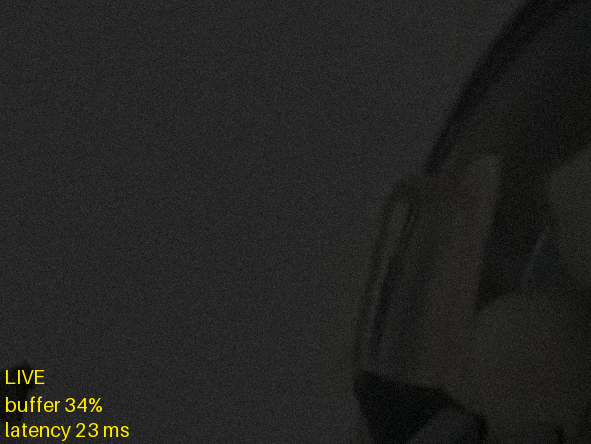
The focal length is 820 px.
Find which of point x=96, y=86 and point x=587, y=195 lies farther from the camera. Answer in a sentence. Point x=96, y=86 is the more distant one.
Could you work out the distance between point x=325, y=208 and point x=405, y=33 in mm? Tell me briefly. ~155mm
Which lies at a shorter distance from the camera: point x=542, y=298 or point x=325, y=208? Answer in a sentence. Point x=542, y=298 is nearer.
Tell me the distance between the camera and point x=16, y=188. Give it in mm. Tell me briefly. 582mm, roughly.
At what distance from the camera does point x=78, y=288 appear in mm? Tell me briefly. Approximately 581mm.
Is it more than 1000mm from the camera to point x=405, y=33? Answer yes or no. no
